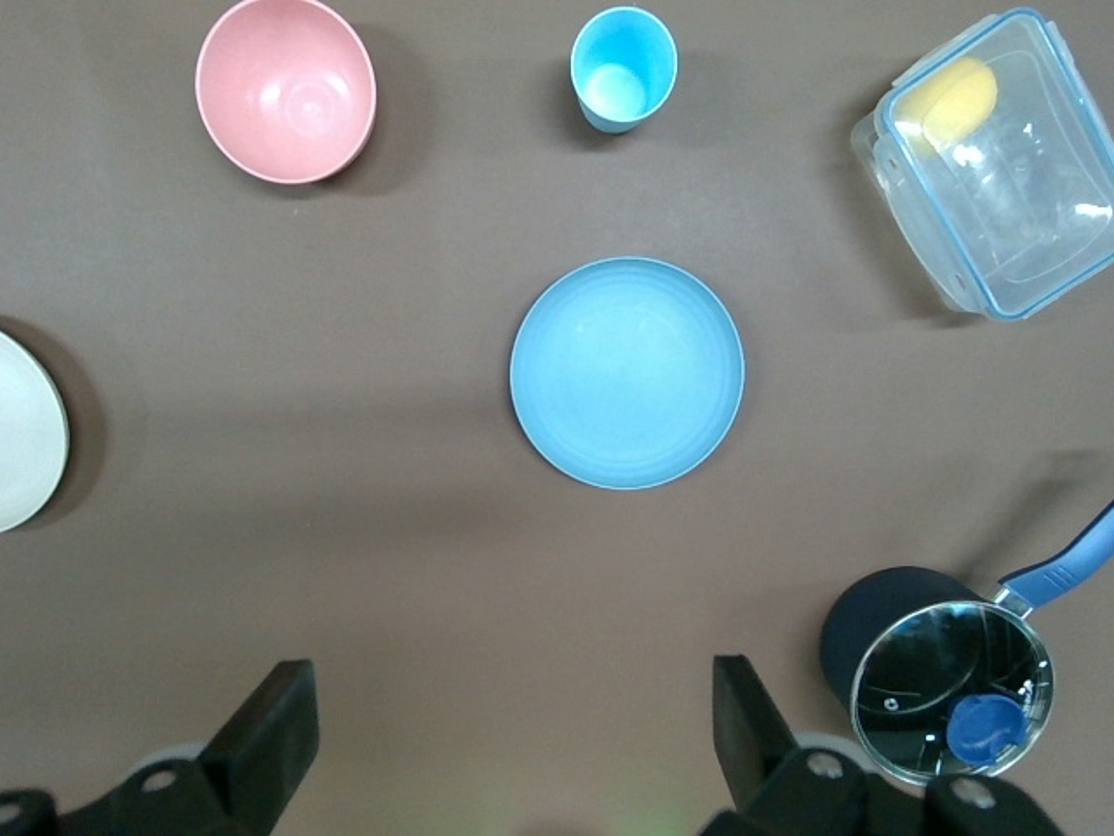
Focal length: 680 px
What is the direct line distance between the blue plate near [629, 370] and the pink plate near [284, 70]? A rough figure will do.
0.37 metres.
is the blue plate near [629, 370] thinner than 0.09 metres across
Return a boolean.
False
What's the distance from my viewpoint to the pink plate near [284, 70]? A rough figure will do.
0.54 metres.
Where along the depth axis is the blue plate near [629, 370], counting from the camera? A rough figure will do.
0.59 metres.
